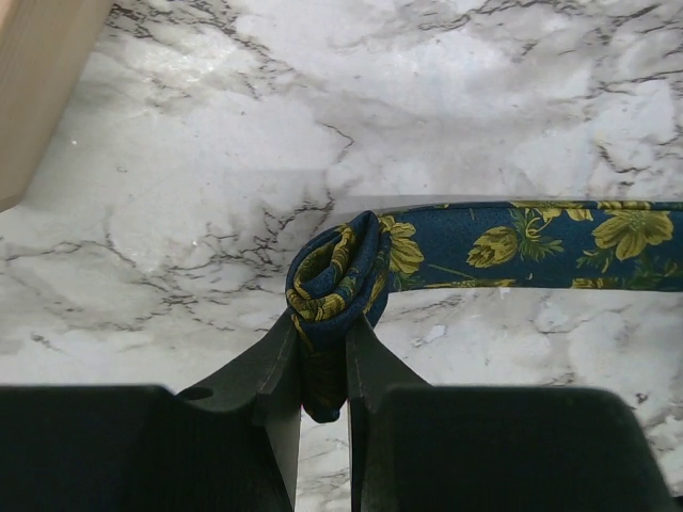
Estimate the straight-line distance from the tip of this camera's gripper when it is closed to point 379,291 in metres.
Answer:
0.02

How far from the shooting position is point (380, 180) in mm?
183

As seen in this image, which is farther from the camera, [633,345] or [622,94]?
[633,345]

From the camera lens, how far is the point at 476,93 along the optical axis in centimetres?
17.6

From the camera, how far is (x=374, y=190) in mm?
184

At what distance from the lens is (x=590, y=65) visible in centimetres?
18.0

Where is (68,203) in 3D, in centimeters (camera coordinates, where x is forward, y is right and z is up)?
(16.6, -11.1, 2.3)

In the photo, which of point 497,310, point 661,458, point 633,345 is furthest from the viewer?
point 661,458

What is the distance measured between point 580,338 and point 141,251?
231 millimetres

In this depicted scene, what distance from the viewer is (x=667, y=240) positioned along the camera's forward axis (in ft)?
0.67

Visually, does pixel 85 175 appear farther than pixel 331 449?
No

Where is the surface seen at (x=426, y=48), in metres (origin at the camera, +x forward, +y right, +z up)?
(0.167, 0.033, 0.086)

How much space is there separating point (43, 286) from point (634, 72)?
274 millimetres

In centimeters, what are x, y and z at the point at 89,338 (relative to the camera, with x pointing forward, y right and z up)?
(18.8, -11.6, -3.5)

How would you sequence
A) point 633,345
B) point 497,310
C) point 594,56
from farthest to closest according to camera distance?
1. point 633,345
2. point 497,310
3. point 594,56

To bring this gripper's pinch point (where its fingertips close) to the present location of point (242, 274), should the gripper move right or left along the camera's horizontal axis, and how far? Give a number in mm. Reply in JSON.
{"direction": "left", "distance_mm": 39}

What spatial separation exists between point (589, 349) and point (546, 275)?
6.9 centimetres

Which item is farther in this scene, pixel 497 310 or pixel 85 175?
pixel 497 310

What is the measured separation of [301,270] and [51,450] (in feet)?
0.36

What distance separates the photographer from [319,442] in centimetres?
23.0

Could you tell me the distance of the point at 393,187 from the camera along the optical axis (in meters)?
0.18

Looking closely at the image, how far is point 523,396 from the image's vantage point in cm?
3.4

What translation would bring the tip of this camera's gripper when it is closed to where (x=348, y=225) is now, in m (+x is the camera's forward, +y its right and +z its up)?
(0.004, 0.008, 0.032)

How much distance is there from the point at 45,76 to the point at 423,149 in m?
0.14

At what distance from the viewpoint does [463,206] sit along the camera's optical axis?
0.19 m

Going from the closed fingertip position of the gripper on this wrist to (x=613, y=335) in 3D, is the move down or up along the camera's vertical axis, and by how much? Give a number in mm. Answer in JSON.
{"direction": "down", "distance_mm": 23}

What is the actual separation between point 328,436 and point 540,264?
14.3 cm
